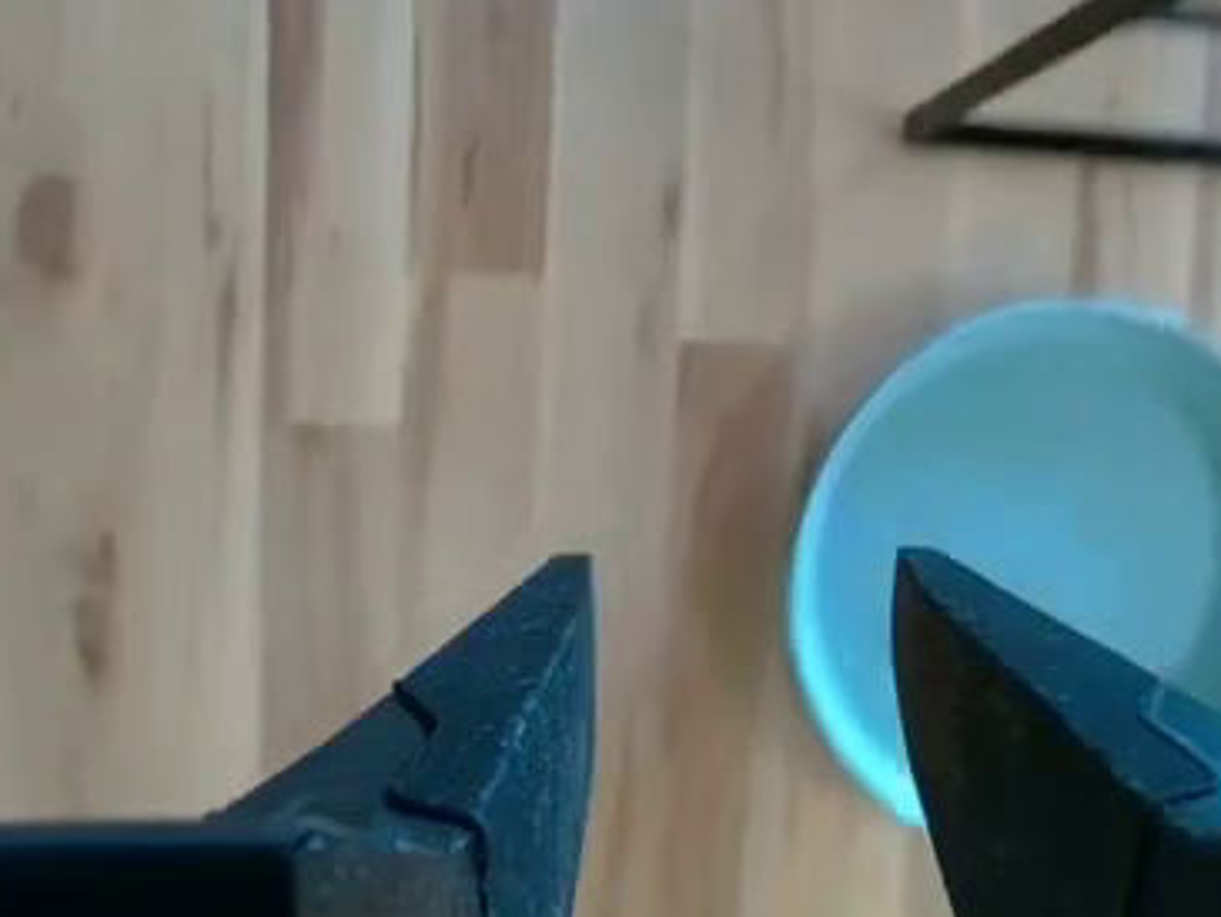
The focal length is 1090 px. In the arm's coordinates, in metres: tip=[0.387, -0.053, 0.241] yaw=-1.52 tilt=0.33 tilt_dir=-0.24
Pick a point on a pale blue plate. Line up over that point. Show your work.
Pale blue plate: at (1065, 450)
Where the gripper would land: (607, 436)
Offset right in the picture ≈ 0.159 m
Offset up in the picture ≈ -0.007 m
Picture right, in the arm's axes = (cos(yaw), sin(yaw)) = (cos(-1.52), sin(-1.52)) = (0.051, -0.999)
Picture up, in the arm's axes = (-sin(yaw), cos(yaw)) = (0.999, 0.051)
Move = offset right × picture right + offset up × picture up = 0.159 × (0.051, -0.999) + (-0.007) × (0.999, 0.051) = (0.001, -0.159) m
New position = tip + move = (0.387, -0.053) + (0.001, -0.159) = (0.388, -0.212) m
Distance to move = √(0.001² + (-0.159)²) = 0.159 m
Lined up before the move (within 0.02 m)? 0.159 ≥ 0.02, so no
